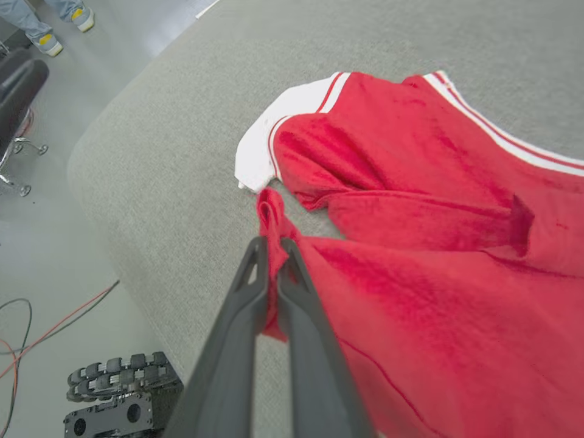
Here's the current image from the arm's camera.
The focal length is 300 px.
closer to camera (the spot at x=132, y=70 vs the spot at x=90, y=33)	spot at x=132, y=70
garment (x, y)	x=451, y=255
